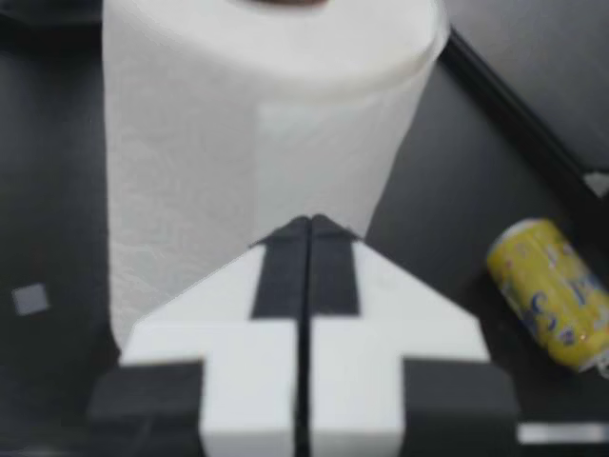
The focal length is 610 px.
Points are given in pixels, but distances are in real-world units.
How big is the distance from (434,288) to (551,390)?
118 mm

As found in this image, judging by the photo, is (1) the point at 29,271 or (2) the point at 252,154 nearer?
(2) the point at 252,154

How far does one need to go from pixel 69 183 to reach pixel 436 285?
1.019 feet

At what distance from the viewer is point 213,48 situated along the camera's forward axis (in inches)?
8.17

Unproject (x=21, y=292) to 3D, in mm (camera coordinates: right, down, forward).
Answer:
(-194, 38, 418)

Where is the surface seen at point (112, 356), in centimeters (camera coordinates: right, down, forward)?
(-12.6, 7.9, 40.4)

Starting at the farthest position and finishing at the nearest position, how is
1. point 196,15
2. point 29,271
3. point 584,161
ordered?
point 584,161, point 29,271, point 196,15

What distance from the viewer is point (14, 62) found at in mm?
559

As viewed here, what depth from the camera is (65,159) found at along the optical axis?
0.501 meters

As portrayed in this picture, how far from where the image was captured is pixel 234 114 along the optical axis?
219 mm

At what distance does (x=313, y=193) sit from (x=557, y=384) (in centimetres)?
32.5

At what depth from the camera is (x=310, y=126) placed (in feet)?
0.718

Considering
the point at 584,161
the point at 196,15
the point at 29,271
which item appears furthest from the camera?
the point at 584,161

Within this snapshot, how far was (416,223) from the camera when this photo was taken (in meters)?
0.546

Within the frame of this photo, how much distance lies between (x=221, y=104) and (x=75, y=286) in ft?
0.863

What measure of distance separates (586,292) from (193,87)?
1.190 ft

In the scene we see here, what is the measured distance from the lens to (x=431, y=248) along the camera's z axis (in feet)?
1.745

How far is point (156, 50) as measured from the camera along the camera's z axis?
0.215 metres

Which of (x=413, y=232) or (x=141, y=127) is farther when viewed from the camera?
(x=413, y=232)

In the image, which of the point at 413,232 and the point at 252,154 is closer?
the point at 252,154

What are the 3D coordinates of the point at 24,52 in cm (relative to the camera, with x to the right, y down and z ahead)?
(-26.0, -17.3, 56.7)

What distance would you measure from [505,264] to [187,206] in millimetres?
315

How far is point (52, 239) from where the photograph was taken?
451 millimetres
